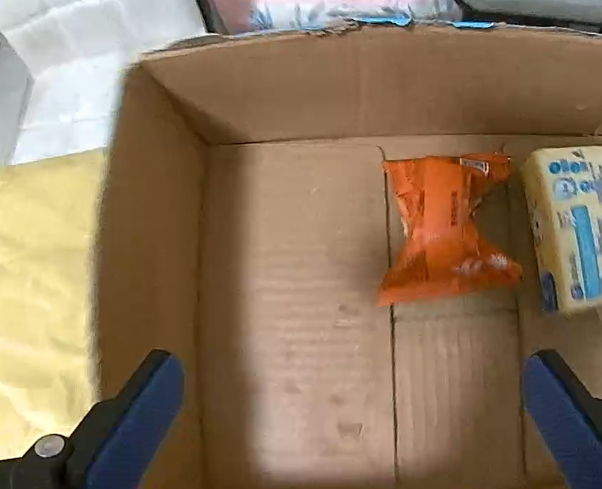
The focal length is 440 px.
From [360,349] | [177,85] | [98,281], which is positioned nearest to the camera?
[98,281]

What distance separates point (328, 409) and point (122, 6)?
613 millimetres

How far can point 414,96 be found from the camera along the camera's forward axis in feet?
0.691

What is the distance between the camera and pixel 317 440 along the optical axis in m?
0.228

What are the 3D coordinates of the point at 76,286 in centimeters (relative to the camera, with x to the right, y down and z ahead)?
(-15.2, 3.0, 26.8)

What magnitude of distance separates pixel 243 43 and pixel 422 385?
0.195 meters

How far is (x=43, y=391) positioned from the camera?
0.255 metres

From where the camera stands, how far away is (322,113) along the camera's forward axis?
0.231 meters

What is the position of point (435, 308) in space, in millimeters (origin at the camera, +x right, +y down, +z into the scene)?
(75, 36, 236)

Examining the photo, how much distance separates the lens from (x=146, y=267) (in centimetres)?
19.7

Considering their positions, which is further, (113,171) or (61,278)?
(61,278)

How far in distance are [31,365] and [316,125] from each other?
0.252 m

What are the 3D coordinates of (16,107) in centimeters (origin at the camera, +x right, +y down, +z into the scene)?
(-92.4, -41.7, 114.2)

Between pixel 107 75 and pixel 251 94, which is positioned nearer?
pixel 251 94

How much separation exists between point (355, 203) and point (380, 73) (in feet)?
0.268

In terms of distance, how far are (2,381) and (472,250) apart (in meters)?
0.326

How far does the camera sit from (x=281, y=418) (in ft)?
0.761

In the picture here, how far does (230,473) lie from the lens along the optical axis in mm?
228

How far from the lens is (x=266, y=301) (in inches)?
9.68

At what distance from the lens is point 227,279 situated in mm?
250

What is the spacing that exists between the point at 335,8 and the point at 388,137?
0.600 metres

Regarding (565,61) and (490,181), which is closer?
(565,61)

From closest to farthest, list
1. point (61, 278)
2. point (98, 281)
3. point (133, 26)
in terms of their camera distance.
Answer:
point (98, 281), point (61, 278), point (133, 26)
